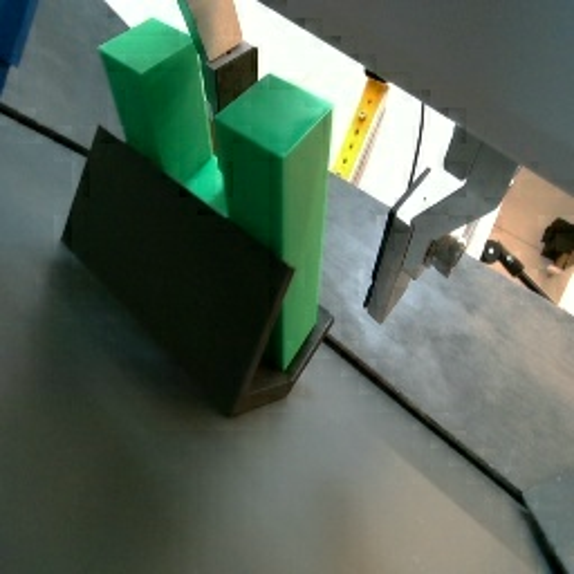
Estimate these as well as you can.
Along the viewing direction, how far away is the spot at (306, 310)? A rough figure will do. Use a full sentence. In camera coordinates, the spot at (306, 310) has a depth of 17 cm.
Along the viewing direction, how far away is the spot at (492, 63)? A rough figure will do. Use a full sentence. In camera coordinates, the spot at (492, 63) has a depth of 6 cm.
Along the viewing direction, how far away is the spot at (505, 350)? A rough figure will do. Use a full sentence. In camera coordinates, the spot at (505, 350) has a depth of 36 cm.
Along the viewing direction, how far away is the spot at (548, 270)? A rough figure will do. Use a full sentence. In camera coordinates, the spot at (548, 270) has a depth of 375 cm.
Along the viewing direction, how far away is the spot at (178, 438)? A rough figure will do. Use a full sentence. In camera coordinates, the spot at (178, 438) has a depth of 11 cm.
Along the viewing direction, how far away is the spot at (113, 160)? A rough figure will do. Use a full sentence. In camera coordinates, the spot at (113, 160) has a depth of 17 cm.
